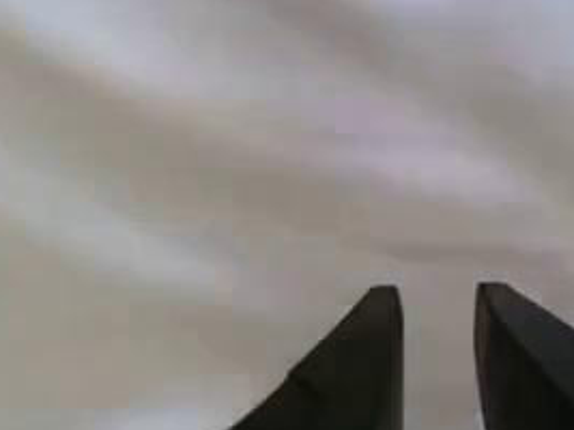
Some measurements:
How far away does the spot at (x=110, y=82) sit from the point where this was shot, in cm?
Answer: About 18.0 centimetres.
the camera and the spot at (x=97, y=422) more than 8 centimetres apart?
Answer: yes
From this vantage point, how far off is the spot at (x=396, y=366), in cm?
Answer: Its depth is about 8.3 centimetres.
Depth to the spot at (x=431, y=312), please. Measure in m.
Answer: The depth is 0.181 metres.
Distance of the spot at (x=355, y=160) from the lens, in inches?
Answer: About 7.2 inches.
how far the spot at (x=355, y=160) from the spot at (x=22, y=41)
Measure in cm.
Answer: Somewhere around 8.8 centimetres.
